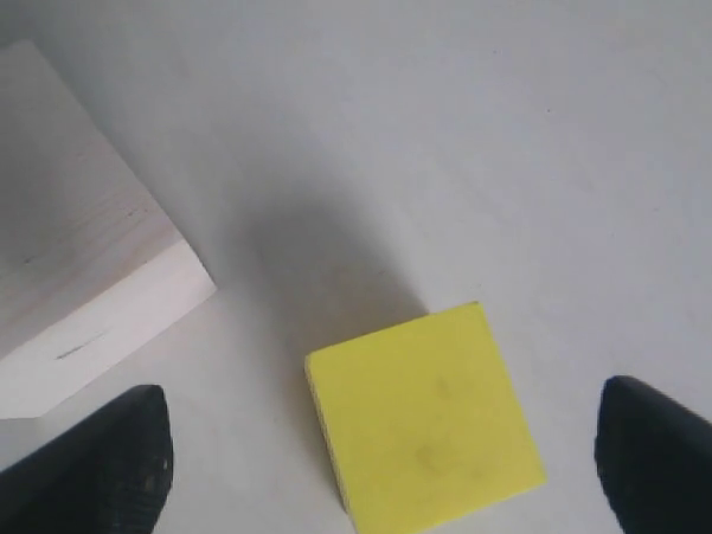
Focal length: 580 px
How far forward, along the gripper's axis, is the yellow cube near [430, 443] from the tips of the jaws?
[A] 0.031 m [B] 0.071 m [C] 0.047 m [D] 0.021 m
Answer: [C]
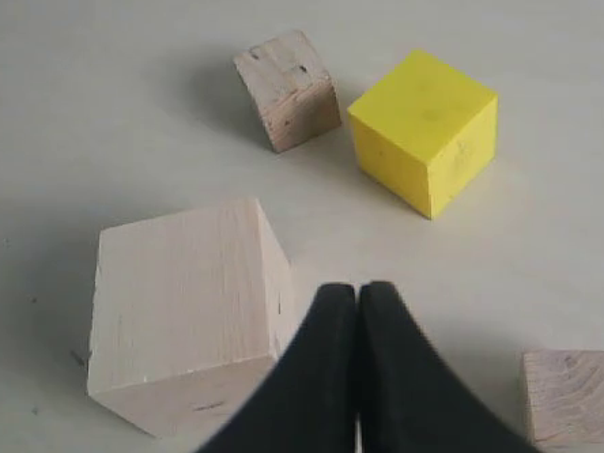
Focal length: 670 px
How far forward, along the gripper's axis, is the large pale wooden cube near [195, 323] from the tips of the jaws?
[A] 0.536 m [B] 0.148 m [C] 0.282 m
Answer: [B]
